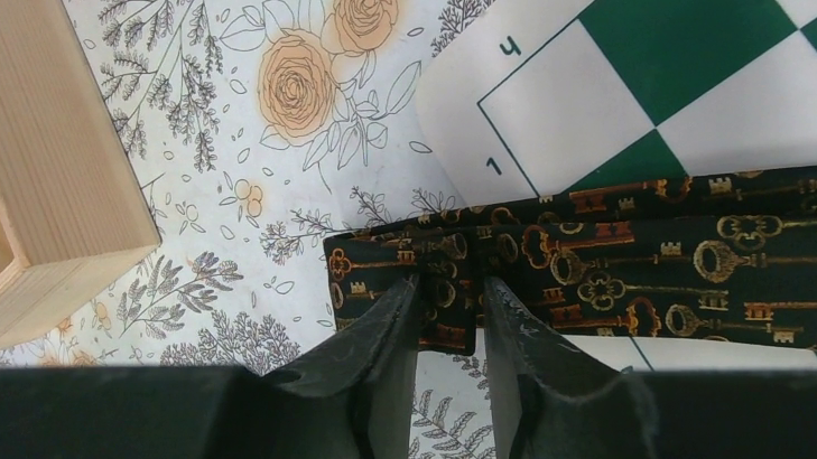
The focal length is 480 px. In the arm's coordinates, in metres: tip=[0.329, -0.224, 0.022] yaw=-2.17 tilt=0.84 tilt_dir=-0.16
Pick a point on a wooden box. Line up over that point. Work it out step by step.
Wooden box: at (68, 230)
Going straight down, the gripper lands at: (451, 287)
Offset right in the image ≈ -0.170 m
Offset up in the image ≈ 0.010 m
Image right, in the arm's axes = (cos(yaw), sin(yaw)) = (cos(-2.17), sin(-2.17)) = (-0.564, -0.826)
Image up, in the arm's axes = (-sin(yaw), cos(yaw)) = (0.826, -0.564)
Move = offset right · image right + offset up · image up = -0.170 · (-0.564, -0.826) + 0.010 · (0.826, -0.564) = (0.104, 0.135) m
Target = tip + move = (0.329, -0.224) + (0.104, 0.135) = (0.433, -0.089) m
Distance to move = √(0.104² + 0.135²) = 0.170 m
Lined up to begin with (within 0.02 m)? 0.170 ≥ 0.02, so no
